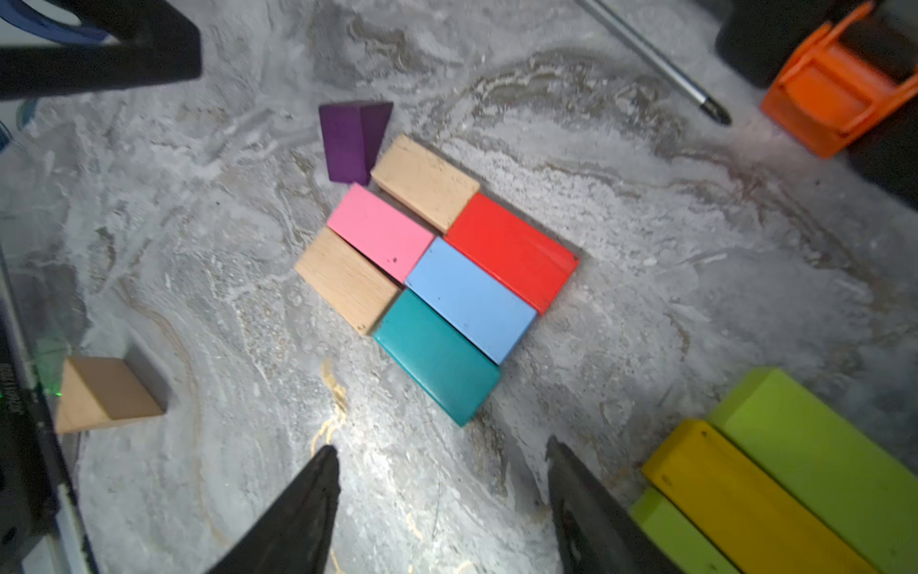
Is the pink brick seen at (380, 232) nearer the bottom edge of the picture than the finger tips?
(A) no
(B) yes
A
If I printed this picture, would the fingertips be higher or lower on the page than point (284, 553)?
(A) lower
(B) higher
B
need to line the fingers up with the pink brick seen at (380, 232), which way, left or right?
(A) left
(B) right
A
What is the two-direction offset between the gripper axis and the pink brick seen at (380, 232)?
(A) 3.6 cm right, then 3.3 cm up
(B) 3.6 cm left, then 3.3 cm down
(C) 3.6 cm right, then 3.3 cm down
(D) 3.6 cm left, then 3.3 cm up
D
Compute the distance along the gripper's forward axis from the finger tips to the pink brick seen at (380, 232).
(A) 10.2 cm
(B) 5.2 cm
A
